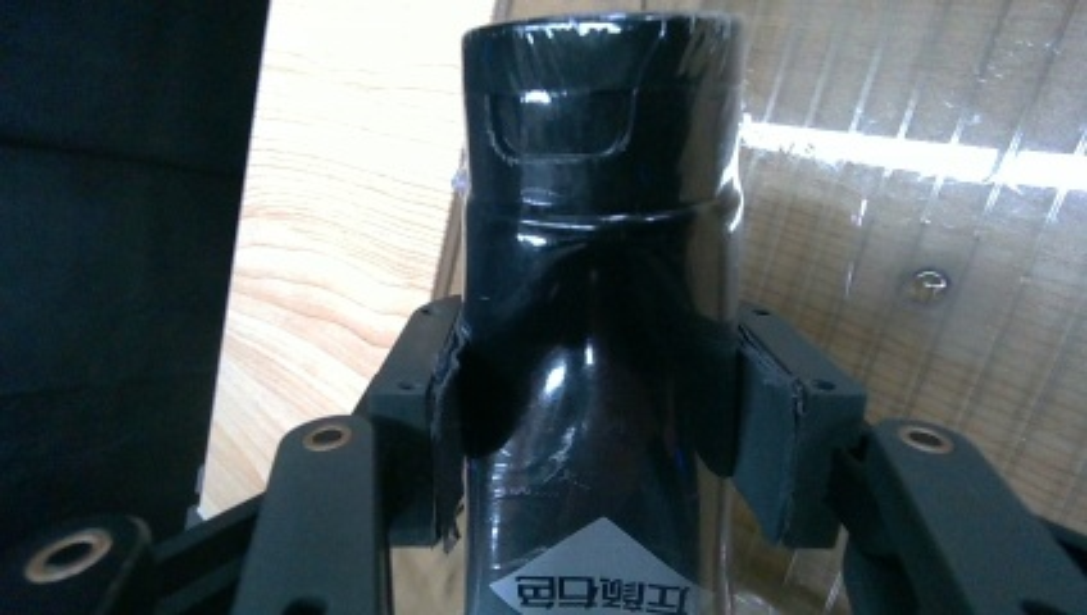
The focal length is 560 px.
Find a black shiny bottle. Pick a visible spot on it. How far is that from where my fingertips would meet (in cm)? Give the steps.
Where the fingertips would meet: at (586, 339), depth: about 11.2 cm
Black shiny bottle: at (598, 324), depth: about 7.4 cm
Forward = object depth - fingertip depth = 7.4 - 11.2 = -3.8 cm
Right of the fingertips: about -0.1 cm
Down from the fingertips: about -0.4 cm
Straight-line distance = sqrt(forward^2 + right^2 + down^2) = sqrt((-3.8)^2 + (-0.1)^2 + (-0.4)^2) = 3.8 cm
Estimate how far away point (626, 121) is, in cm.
6.8
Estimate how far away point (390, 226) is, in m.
0.230
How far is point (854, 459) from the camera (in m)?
0.070
